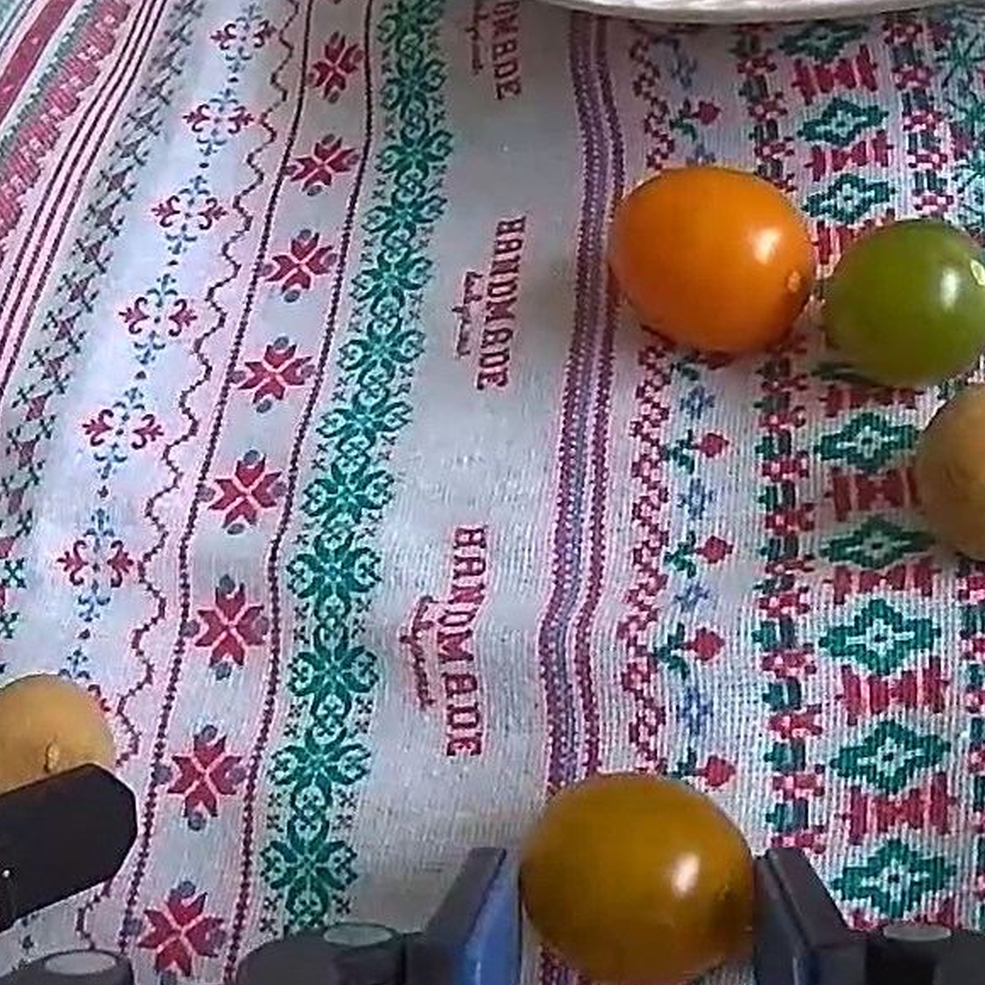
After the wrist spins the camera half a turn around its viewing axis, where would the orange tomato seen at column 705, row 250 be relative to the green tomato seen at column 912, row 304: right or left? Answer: right
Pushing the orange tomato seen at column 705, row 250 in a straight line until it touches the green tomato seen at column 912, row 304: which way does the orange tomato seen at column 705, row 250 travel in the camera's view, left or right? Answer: right
